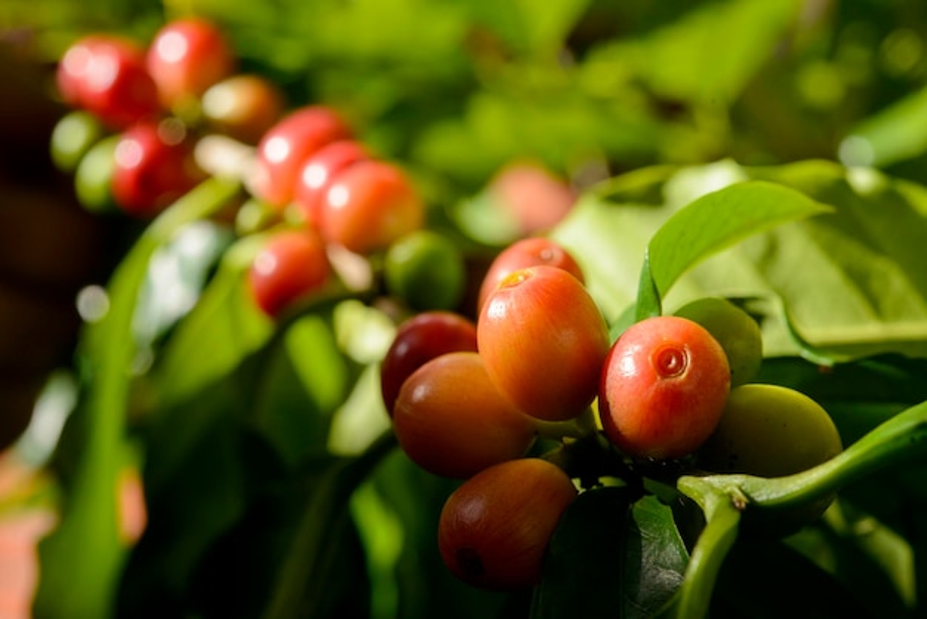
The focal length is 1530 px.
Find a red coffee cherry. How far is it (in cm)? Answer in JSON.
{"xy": [544, 342], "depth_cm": 14.7}
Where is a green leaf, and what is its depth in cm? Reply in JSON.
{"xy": [721, 225], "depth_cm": 16.8}
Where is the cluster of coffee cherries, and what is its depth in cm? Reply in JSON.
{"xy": [576, 405], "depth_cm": 15.1}
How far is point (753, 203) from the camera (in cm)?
16.7
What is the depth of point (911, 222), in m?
0.209
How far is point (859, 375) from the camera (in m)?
0.172
